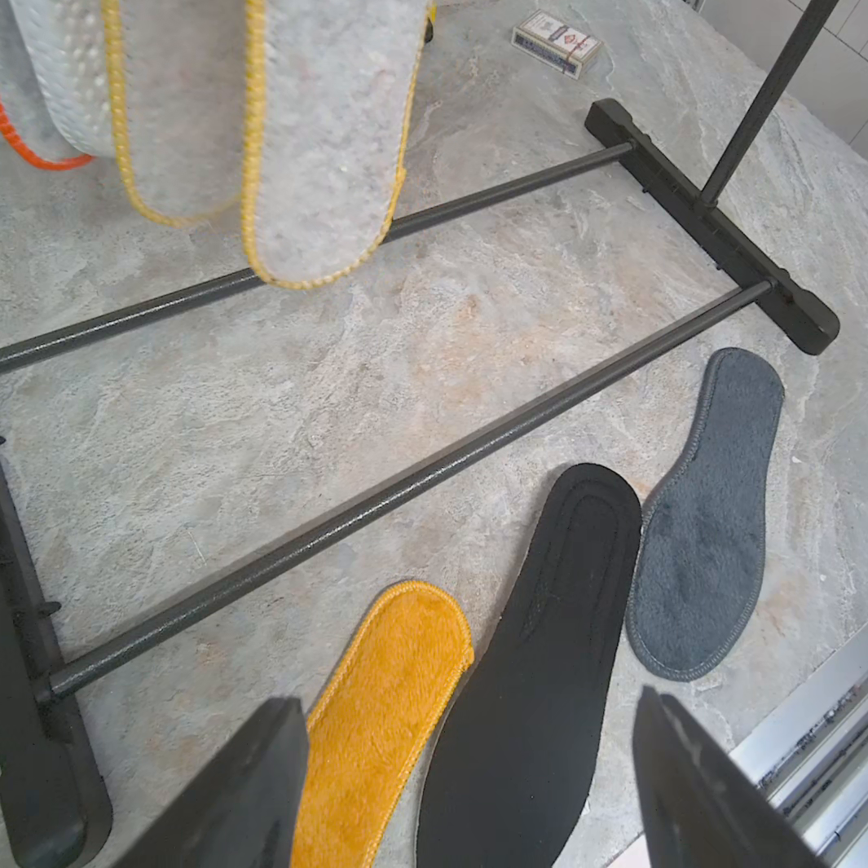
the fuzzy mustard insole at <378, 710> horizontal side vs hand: Left.
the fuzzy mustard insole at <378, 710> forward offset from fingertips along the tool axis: 118mm.
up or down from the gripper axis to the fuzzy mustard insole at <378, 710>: Down.
